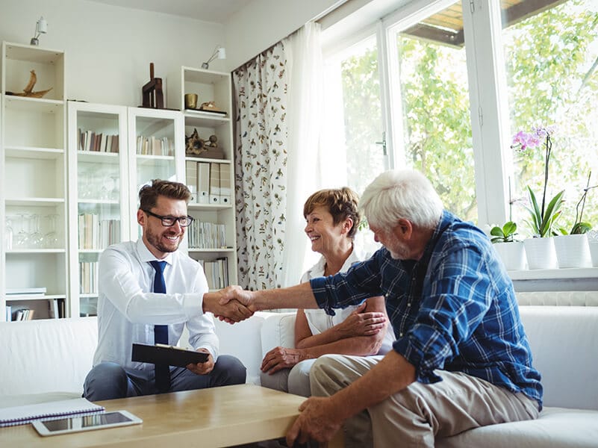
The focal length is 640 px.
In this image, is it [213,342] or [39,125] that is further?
[39,125]

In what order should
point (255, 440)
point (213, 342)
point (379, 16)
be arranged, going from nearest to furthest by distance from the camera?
point (255, 440)
point (213, 342)
point (379, 16)

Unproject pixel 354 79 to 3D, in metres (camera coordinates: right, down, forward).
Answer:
(0.37, -0.96, 4.27)

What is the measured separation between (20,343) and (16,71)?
2.44 metres

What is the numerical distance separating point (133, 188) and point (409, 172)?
9.76 feet

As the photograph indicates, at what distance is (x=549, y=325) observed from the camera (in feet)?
7.06

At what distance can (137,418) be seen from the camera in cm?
160

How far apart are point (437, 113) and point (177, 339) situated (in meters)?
1.97

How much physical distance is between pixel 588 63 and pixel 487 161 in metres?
0.64

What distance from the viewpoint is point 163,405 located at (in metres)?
1.80

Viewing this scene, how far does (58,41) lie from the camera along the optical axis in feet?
15.1

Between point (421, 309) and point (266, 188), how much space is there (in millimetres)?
3139

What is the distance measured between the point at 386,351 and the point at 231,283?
2.60 m

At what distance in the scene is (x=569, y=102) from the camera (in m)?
2.87

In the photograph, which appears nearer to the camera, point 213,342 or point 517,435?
point 517,435

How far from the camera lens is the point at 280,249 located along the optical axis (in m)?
4.41

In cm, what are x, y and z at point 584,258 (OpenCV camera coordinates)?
(116, 14, 259)

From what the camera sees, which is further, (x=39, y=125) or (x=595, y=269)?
(x=39, y=125)

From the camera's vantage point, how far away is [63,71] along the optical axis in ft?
14.1

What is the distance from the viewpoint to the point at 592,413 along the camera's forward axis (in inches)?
71.6

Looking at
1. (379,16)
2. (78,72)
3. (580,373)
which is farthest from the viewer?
(78,72)

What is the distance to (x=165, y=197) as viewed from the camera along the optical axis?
252 centimetres

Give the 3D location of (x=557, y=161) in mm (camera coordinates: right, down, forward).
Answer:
(1179, -285, 2916)
